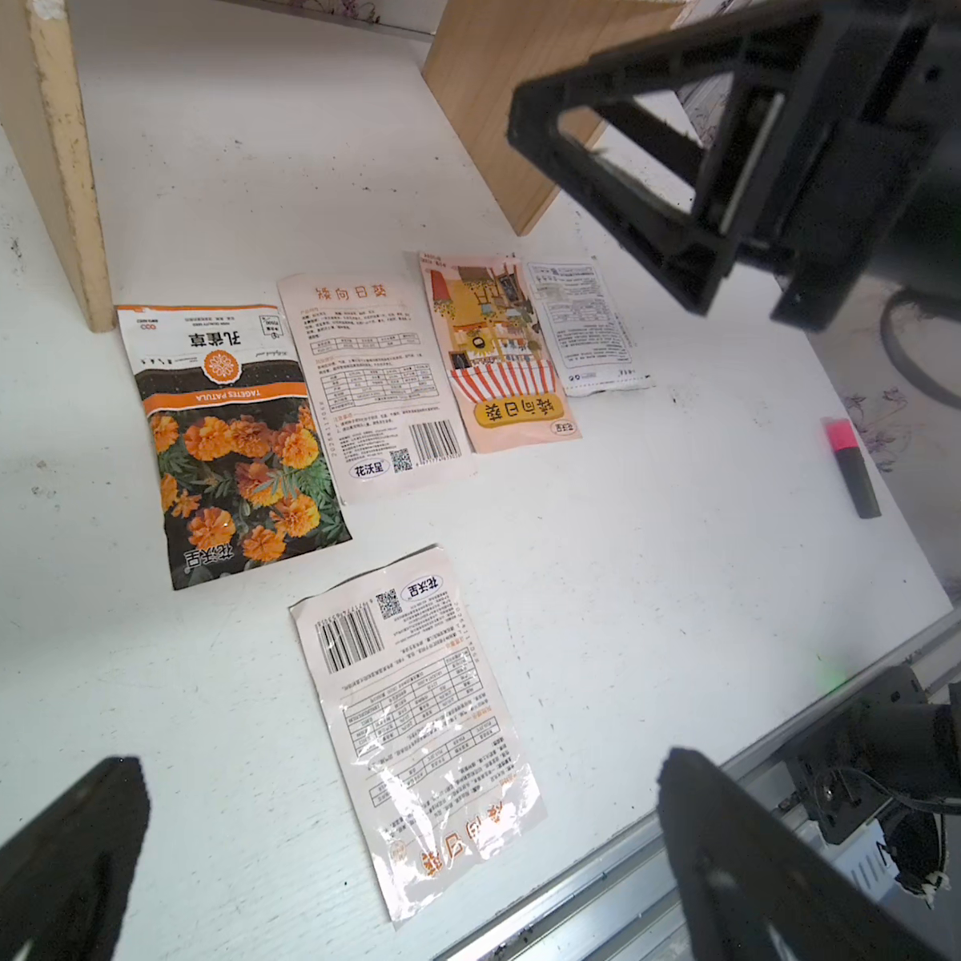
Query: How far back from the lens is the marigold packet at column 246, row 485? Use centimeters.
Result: 34.1 cm or so.
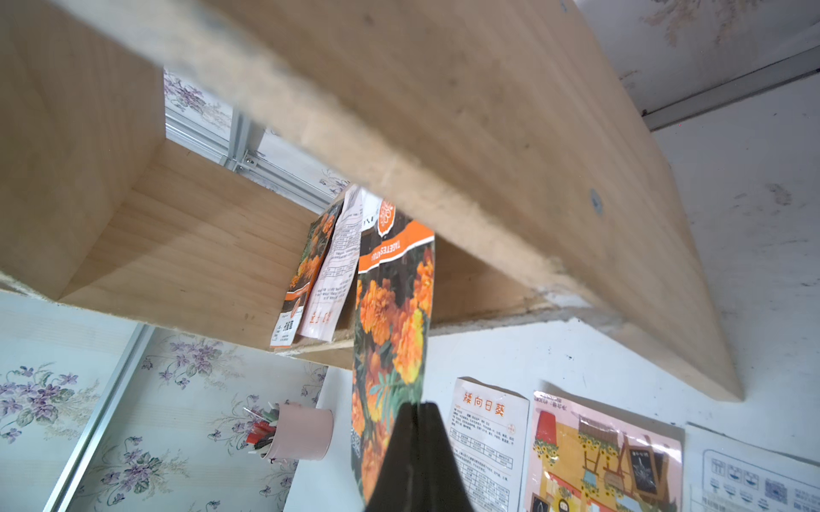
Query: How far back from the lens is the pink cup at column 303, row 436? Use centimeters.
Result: 57.0 cm or so.
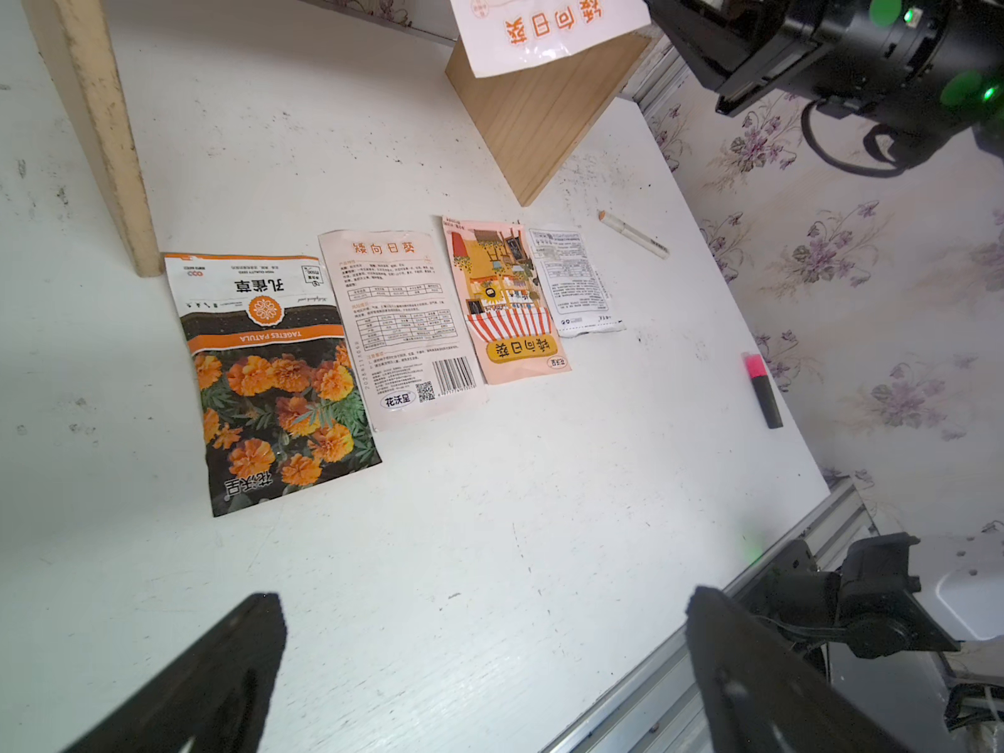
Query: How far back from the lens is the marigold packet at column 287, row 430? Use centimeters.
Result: 30.0 cm or so.
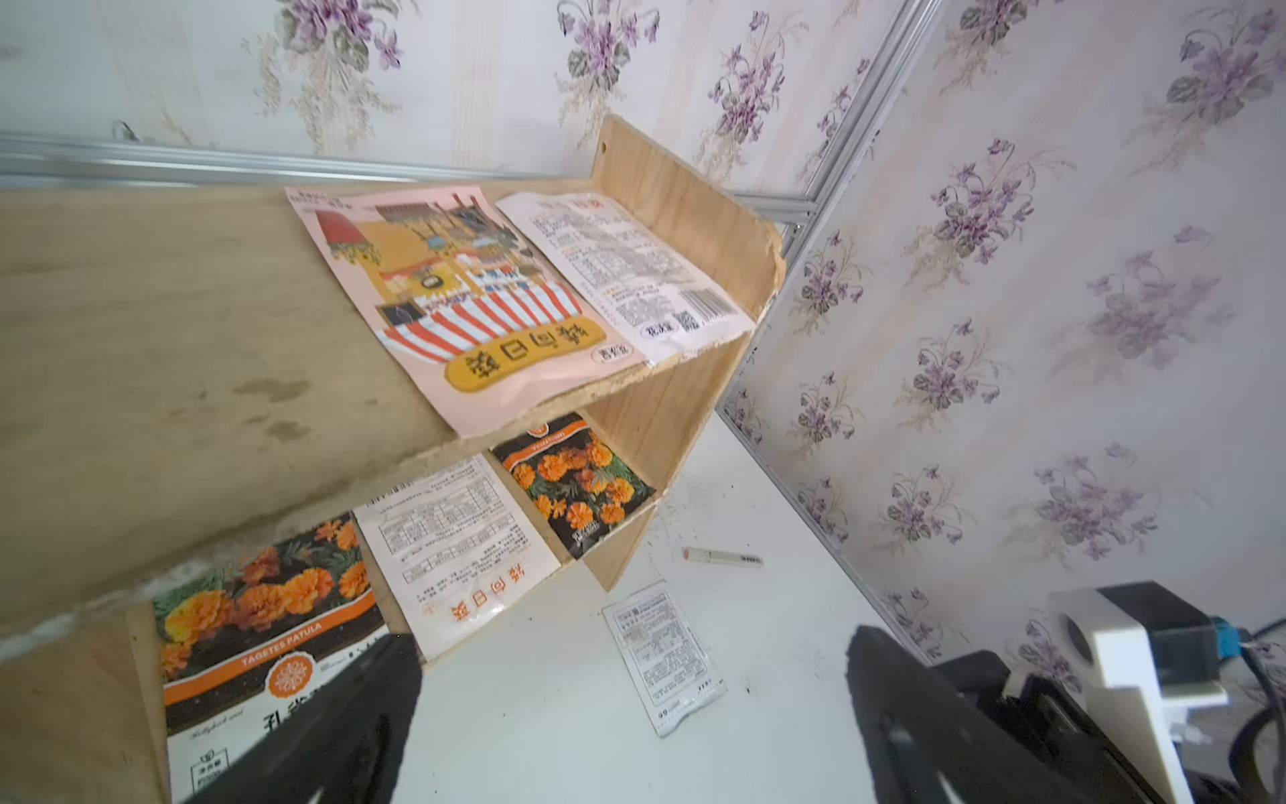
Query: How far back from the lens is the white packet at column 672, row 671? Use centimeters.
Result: 56.1 cm or so.
